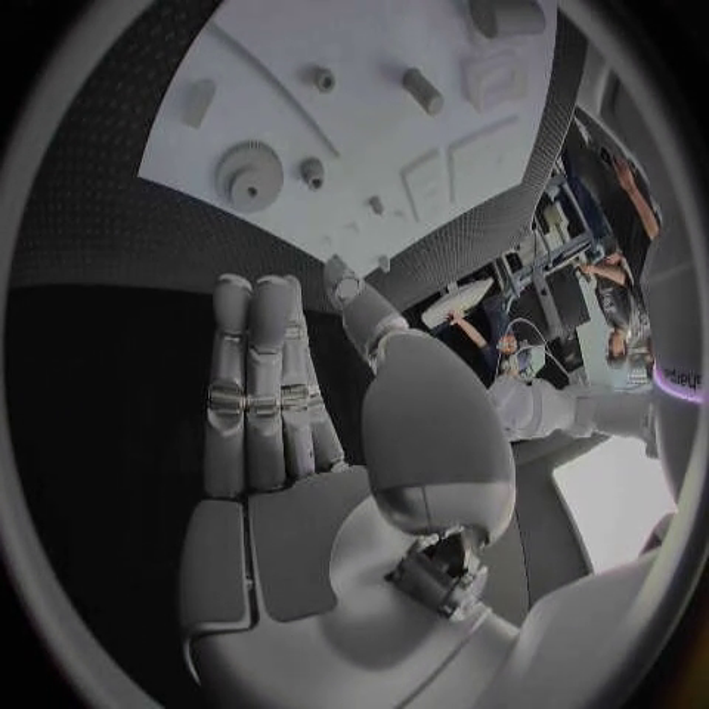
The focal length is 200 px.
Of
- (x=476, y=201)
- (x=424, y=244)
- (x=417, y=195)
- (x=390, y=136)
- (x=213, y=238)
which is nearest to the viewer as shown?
(x=390, y=136)

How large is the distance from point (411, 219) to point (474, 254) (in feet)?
1.18

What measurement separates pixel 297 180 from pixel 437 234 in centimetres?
30.1

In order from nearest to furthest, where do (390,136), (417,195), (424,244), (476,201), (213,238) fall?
(390,136) → (213,238) → (417,195) → (476,201) → (424,244)

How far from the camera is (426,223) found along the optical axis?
303mm

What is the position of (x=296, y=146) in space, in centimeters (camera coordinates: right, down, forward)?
(-4.5, -14.2, 13.3)

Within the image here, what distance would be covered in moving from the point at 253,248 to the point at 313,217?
8.3 centimetres

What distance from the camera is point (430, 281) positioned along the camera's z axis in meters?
0.59

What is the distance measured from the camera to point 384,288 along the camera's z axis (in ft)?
1.70

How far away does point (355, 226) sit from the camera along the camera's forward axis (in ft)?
0.85

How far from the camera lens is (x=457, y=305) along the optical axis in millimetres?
1618

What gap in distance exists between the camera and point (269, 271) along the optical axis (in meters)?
0.28

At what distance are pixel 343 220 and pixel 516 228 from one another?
52.9 centimetres

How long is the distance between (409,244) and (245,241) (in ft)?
0.94

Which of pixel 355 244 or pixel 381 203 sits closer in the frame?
pixel 381 203

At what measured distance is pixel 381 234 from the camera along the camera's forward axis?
0.30 meters

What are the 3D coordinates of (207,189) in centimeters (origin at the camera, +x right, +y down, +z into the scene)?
(-12.5, -11.6, 12.6)

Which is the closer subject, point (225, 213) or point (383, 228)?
point (225, 213)

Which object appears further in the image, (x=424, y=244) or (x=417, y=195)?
(x=424, y=244)

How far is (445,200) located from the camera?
0.25m

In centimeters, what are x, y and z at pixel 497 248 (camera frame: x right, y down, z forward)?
(48.0, -27.2, 50.9)

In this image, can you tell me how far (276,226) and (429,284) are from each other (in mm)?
533

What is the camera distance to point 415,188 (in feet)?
0.70
